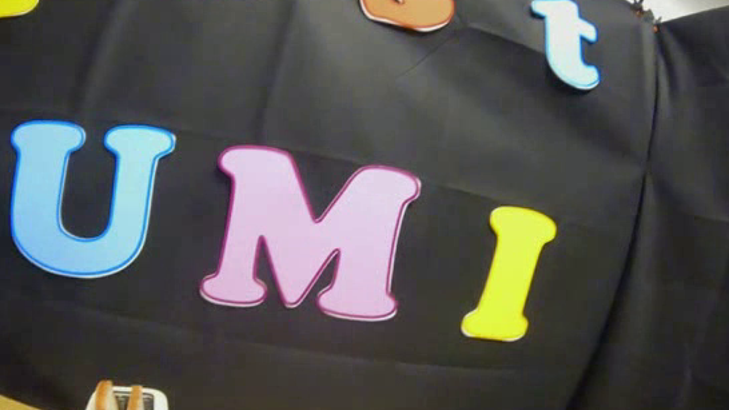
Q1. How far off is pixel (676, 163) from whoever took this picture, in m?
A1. 0.835 meters

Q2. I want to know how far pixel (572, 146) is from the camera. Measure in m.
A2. 0.826 meters

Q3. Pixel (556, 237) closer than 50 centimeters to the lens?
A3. no

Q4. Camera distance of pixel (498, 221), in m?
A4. 0.789 meters

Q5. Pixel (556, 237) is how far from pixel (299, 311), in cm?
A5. 52.4 centimeters

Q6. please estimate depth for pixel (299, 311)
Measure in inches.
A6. 28.0 inches

